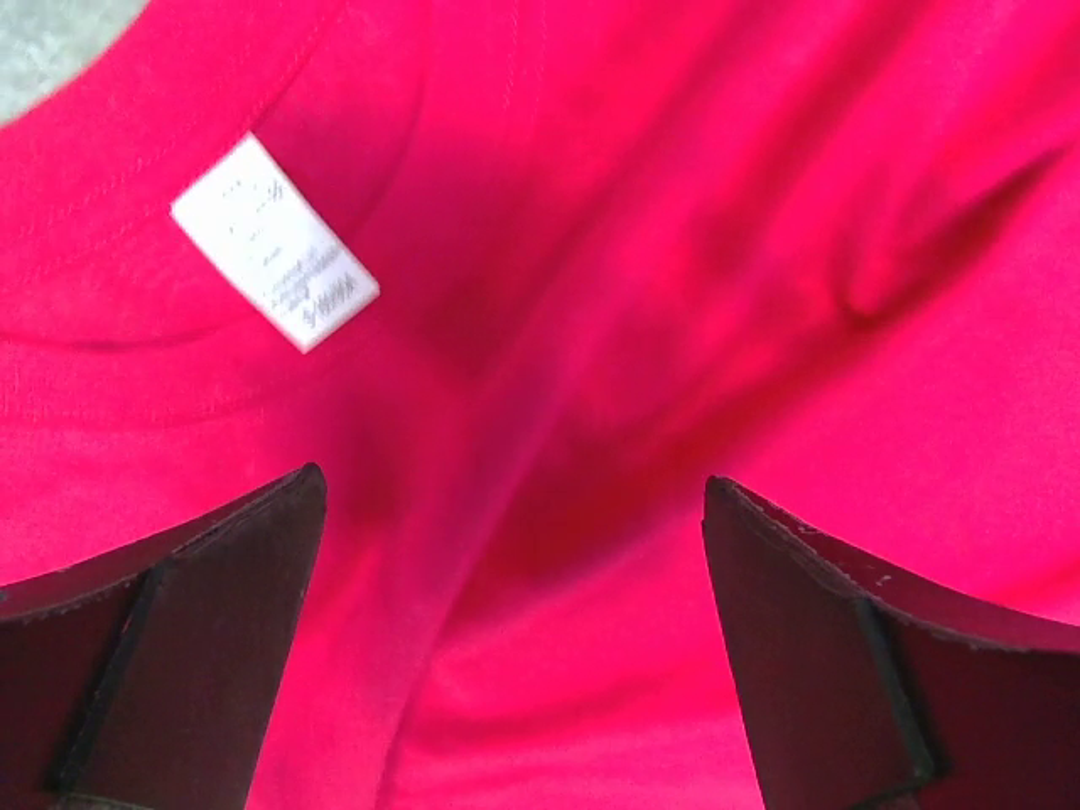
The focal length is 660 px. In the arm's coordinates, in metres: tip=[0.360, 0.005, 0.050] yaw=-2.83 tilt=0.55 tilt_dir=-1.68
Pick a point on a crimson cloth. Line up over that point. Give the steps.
Crimson cloth: pixel (760, 243)
Spot straight below the gripper: (487, 432)
Error right in the picture ~ 0.073 m
Error up in the picture ~ 0.049 m
Picture right, in the arm's axes = (cos(yaw), sin(yaw)) = (cos(-2.83), sin(-2.83)) = (-0.952, -0.307)
Picture up, in the arm's axes = (-sin(yaw), cos(yaw)) = (0.307, -0.952)
Move = error right * picture right + error up * picture up = 0.073 * (-0.952, -0.307) + 0.049 * (0.307, -0.952) = (-0.054, -0.069) m
New position = tip + move = (0.360, 0.005) + (-0.054, -0.069) = (0.306, -0.064) m
Distance to move = sqrt((-0.054)**2 + (-0.069)**2) = 0.088 m
Lined up already (within 0.02 m)? 0.088 >= 0.02, so no
